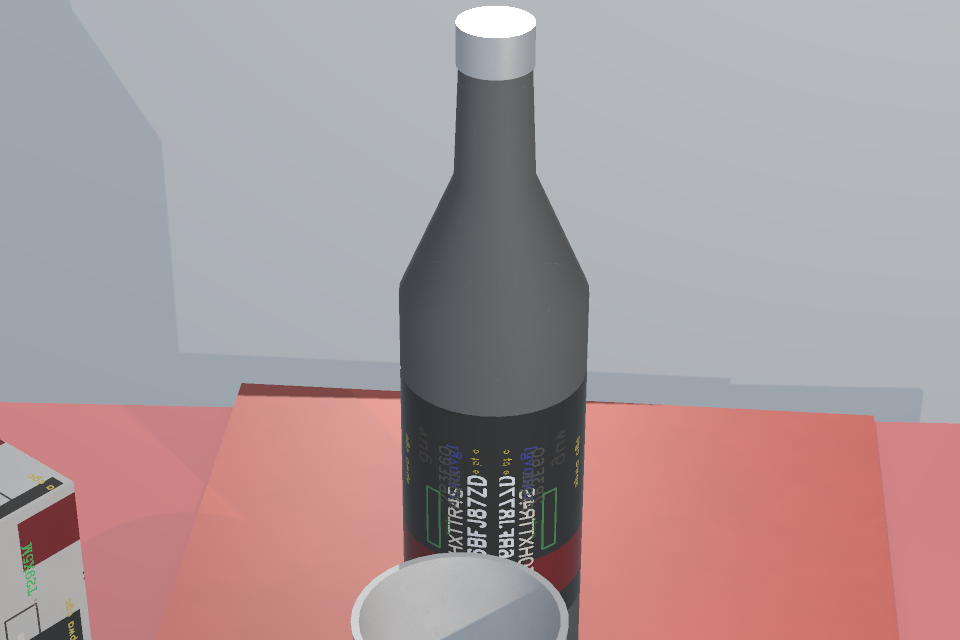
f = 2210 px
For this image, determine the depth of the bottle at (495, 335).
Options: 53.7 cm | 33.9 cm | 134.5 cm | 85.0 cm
85.0 cm
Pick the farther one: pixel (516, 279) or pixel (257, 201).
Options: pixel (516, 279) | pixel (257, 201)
pixel (257, 201)
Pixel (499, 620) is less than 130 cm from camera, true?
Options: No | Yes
Yes
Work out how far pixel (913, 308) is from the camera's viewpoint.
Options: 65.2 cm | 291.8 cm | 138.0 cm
138.0 cm
